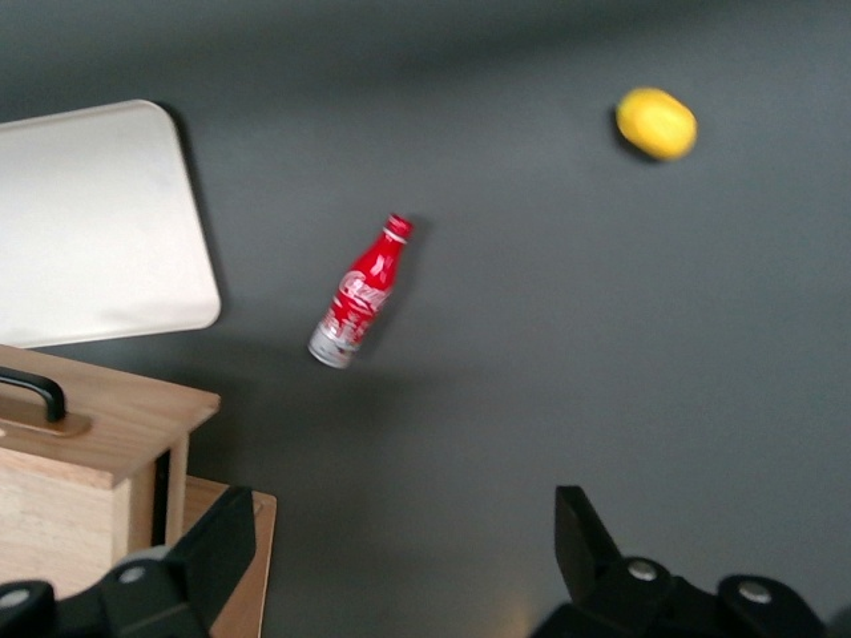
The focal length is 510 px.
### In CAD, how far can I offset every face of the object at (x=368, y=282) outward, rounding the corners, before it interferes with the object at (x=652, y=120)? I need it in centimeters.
23.3

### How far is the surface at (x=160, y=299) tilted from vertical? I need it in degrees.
89

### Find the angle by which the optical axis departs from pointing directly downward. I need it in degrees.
14

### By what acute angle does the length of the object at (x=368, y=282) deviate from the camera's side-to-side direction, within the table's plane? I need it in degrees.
60

